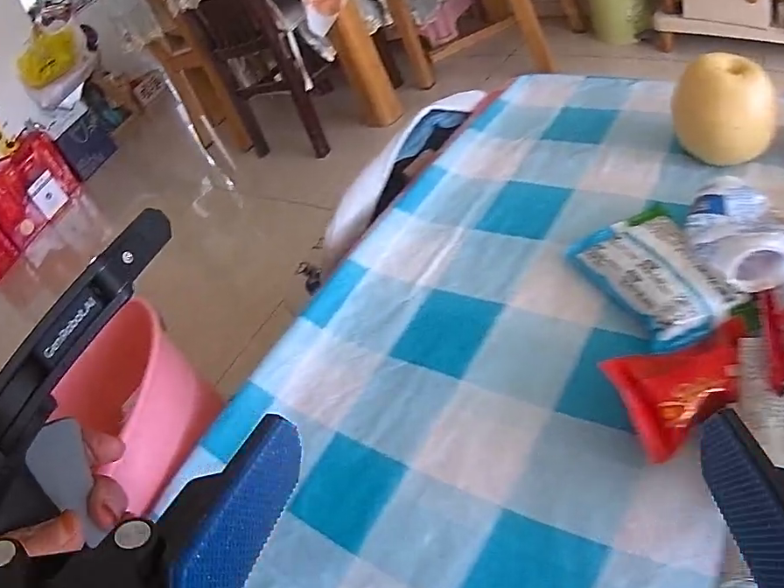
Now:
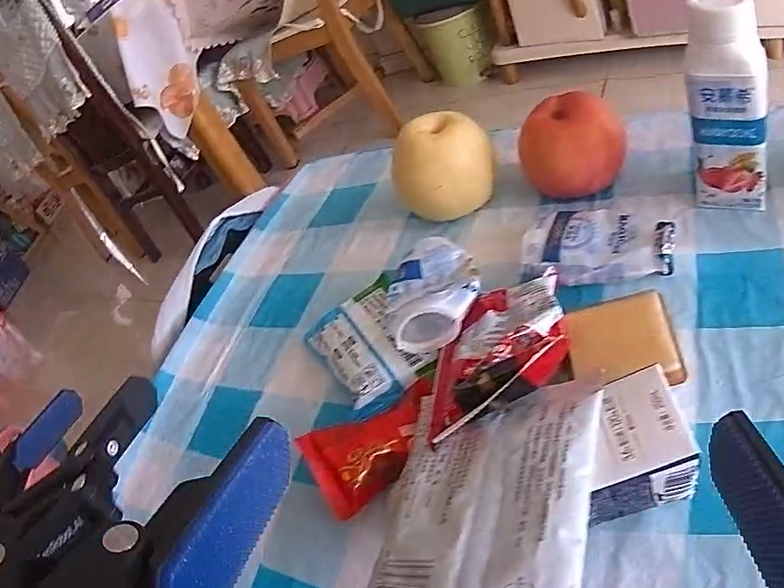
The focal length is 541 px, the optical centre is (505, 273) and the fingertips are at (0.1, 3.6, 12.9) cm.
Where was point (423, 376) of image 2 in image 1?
[737, 317]
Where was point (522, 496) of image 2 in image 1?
out of view
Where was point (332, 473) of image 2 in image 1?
[649, 409]
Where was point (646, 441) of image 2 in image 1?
out of view
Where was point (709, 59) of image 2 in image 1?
out of view
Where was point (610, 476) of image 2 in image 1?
out of view
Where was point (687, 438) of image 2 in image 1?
out of view
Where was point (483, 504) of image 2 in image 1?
out of view
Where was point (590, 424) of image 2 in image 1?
out of view
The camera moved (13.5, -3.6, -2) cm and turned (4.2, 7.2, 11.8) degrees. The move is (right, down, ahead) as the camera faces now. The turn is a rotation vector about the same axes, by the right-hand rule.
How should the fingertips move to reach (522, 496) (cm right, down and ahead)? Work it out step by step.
In image 1: out of view, so can't triangulate
Depth ≈ 19.7 cm
Right of the camera ≈ 0.7 cm
Down from the camera ≈ 8.7 cm
Offset = (right, down, depth) - fingertips = (0.7, 8.7, 19.7) - (0.1, 3.6, 12.9) = (0.6, 5.1, 6.8) cm
Would the fingertips close on that exact spot? no
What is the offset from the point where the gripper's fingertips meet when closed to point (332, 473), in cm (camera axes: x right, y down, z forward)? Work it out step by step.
In image 1: (649, 409)
Lens distortion: too large to triangulate
Depth ≈ 25.0 cm
Right of the camera ≈ -8.8 cm
Down from the camera ≈ 10.2 cm
Offset = (right, down, depth) - fingertips = (-8.8, 10.2, 25.0) - (0.1, 3.6, 12.9) = (-8.9, 6.6, 12.1) cm
Would the fingertips close on that exact spot? no
